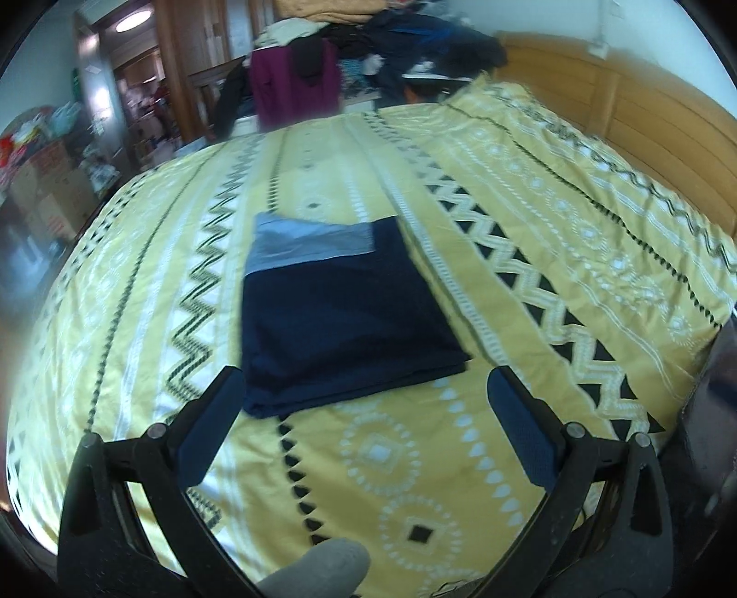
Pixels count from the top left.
So which is further, the folded navy garment seen at (341, 318) or the bed seen at (529, 284)?
The bed is further away.
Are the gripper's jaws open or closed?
Open
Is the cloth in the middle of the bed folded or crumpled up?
Folded
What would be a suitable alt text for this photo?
A robot gripper's view of a dark piece of fabric with a lighter band, lying on a yellow patterned bedspread.
